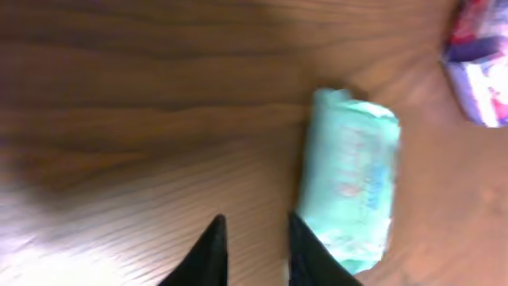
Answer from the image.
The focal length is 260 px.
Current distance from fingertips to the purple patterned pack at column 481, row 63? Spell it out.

Thirty-three centimetres

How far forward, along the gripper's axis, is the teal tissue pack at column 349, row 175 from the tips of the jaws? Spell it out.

Eight centimetres

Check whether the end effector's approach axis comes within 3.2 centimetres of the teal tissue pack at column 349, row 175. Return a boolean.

False

